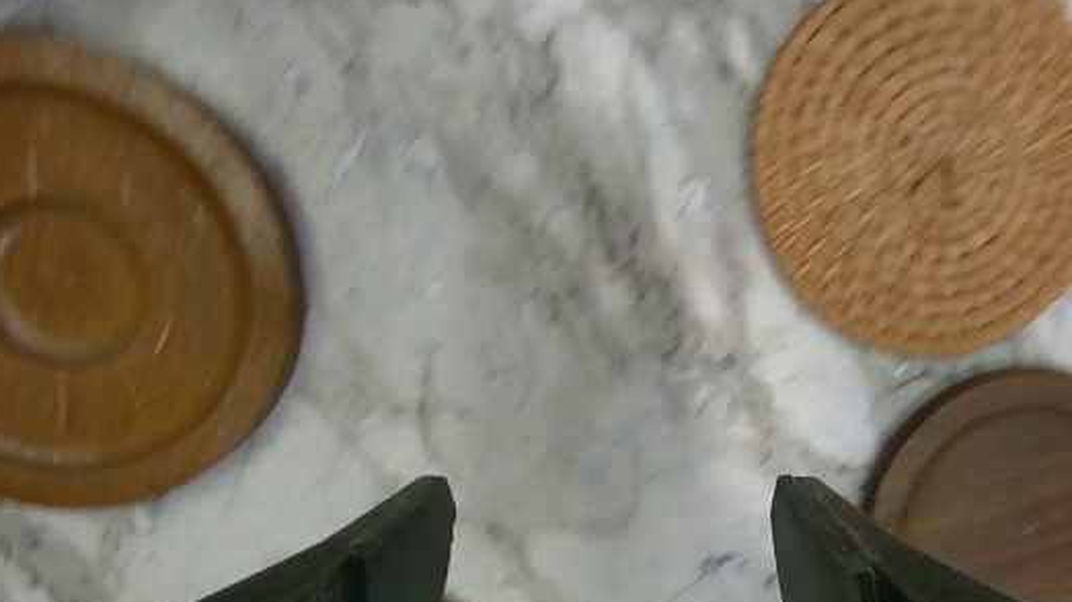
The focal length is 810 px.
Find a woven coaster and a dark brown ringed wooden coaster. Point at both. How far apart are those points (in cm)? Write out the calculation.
Woven coaster: pixel (935, 155), depth ≈ 20.4 cm
Dark brown ringed wooden coaster: pixel (144, 288), depth ≈ 19.1 cm
Offset in the image plane ≈ 19.6 cm
Depth offset = 20.4 - 19.1 = 1.3 cm
Straight-line distance = sqrt(offset in the image plane^2 + depth offset^2) = sqrt(19.6^2 + 1.3^2) = 19.6 cm
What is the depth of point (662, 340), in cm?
21.2
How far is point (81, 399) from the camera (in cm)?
19.3
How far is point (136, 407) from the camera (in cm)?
19.5
